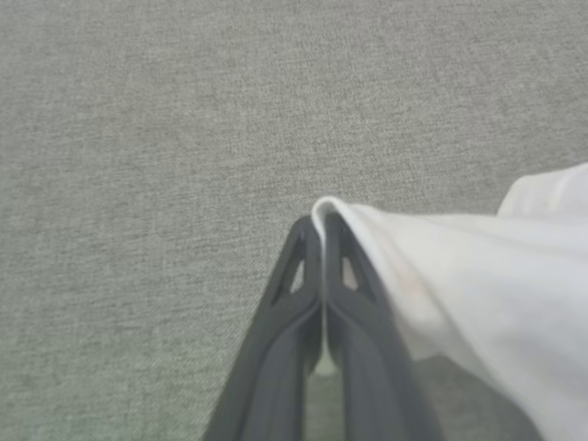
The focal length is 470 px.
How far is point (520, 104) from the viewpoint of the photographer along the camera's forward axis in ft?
0.544

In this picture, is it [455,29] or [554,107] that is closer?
[554,107]

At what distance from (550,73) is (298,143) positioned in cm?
10.5

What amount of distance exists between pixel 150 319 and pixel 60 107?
0.346 ft

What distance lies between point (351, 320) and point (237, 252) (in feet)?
0.269

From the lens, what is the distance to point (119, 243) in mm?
158

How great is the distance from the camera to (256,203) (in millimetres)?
159

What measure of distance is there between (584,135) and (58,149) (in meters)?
0.195

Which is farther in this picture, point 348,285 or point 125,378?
point 125,378

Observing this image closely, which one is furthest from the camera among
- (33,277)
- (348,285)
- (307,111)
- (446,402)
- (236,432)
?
(307,111)

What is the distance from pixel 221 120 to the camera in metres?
0.180

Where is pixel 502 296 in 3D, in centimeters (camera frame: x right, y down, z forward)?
(4.5, 1.6, 9.6)

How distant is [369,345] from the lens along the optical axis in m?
0.070

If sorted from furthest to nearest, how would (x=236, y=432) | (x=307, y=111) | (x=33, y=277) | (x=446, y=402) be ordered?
(x=307, y=111)
(x=33, y=277)
(x=446, y=402)
(x=236, y=432)

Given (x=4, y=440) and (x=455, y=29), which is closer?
(x=4, y=440)

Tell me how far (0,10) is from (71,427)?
0.222 meters

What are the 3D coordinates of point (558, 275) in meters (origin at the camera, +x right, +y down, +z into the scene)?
(0.057, 0.012, 0.095)

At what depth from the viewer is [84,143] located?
183mm

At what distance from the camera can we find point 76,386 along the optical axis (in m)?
0.137

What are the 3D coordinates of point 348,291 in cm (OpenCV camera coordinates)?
(0.9, 1.2, 7.9)

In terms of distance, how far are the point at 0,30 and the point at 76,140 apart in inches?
4.01

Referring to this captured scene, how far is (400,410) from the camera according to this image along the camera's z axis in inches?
2.44

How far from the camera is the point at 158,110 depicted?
0.187m
